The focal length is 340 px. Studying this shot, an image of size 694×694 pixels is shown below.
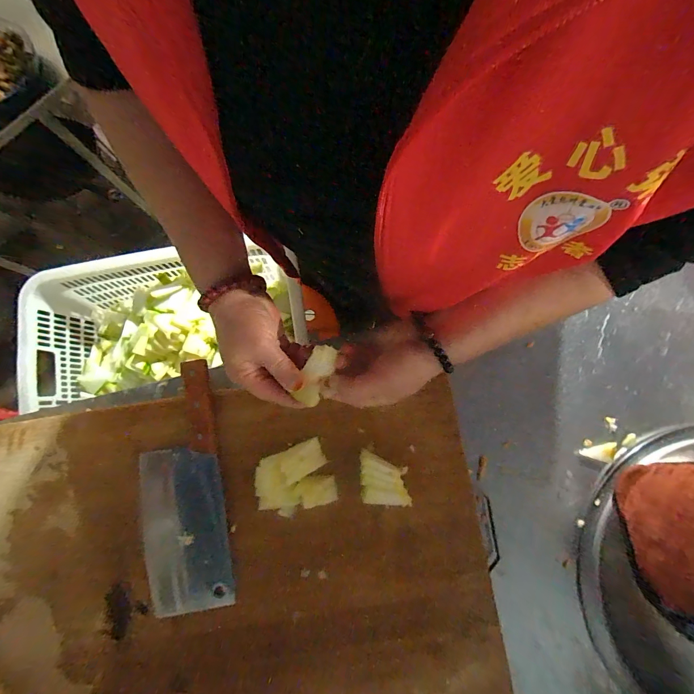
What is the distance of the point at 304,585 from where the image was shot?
0.413m

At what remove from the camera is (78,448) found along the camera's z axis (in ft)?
1.448

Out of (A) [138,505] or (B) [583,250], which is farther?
(A) [138,505]

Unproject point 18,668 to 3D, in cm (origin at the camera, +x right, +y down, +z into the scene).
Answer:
(-38.0, 37.2, 39.7)

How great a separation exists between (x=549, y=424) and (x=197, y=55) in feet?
1.680

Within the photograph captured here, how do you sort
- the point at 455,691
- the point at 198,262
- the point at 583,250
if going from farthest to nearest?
1. the point at 455,691
2. the point at 198,262
3. the point at 583,250

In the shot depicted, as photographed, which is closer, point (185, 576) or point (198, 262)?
point (198, 262)

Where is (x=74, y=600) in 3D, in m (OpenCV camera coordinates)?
(-0.335, 0.311, 0.422)

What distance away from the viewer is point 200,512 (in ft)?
1.409

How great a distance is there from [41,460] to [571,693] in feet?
2.297

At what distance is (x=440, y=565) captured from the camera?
40.3 cm

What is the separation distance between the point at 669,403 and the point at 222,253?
584 millimetres

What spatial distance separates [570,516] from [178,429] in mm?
510

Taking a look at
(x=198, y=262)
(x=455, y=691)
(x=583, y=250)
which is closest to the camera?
(x=583, y=250)

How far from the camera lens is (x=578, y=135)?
0.434 ft

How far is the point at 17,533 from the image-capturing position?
1.391ft

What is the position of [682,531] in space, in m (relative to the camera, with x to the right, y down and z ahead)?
(0.352, 0.194, 0.361)

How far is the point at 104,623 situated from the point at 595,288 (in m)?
0.642

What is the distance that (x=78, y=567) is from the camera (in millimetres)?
429

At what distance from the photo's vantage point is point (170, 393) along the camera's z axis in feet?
1.568

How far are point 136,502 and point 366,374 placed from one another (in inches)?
13.73

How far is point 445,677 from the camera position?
1.254 feet
